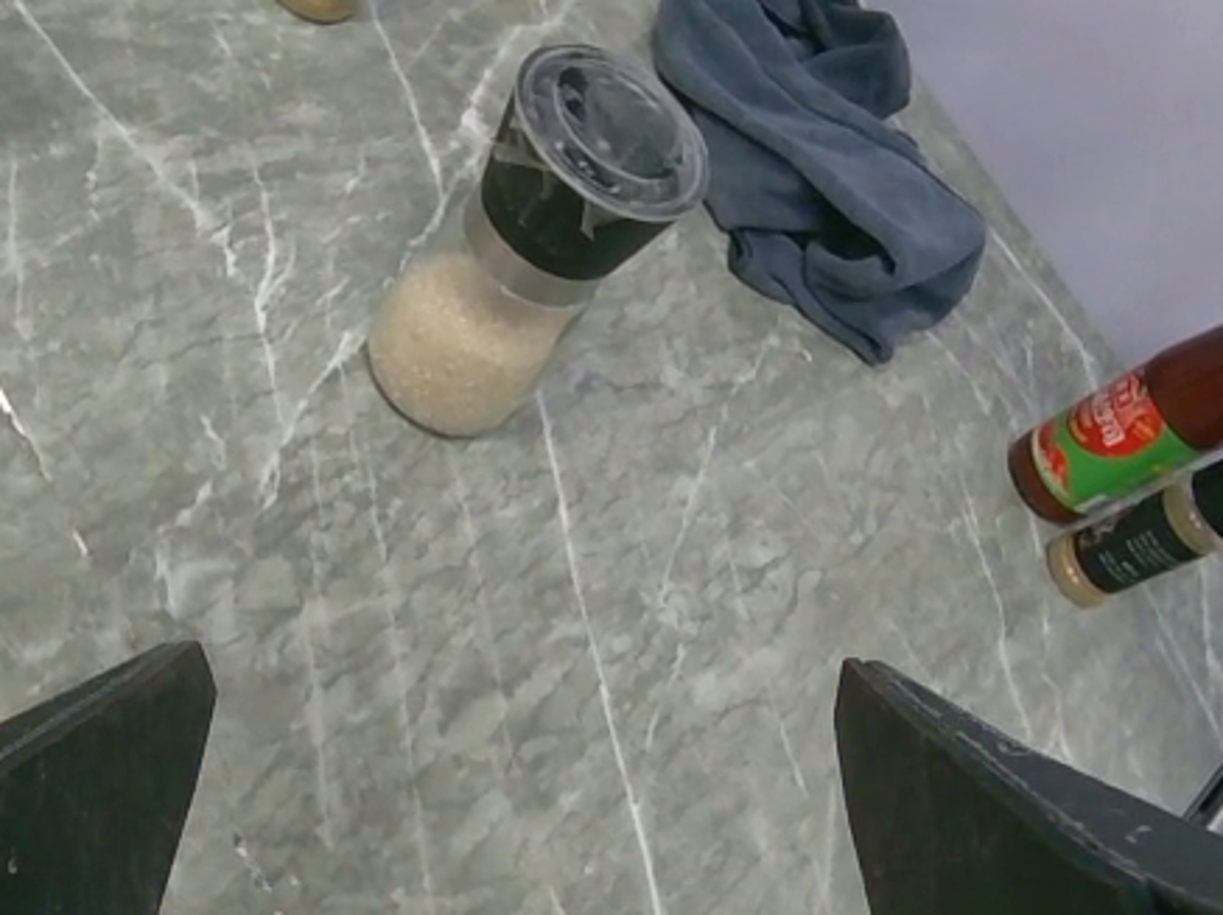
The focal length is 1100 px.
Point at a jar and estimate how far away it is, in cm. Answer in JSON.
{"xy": [597, 160], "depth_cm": 29.7}
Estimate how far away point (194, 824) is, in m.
0.304
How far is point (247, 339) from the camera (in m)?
0.377
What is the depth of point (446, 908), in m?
0.329
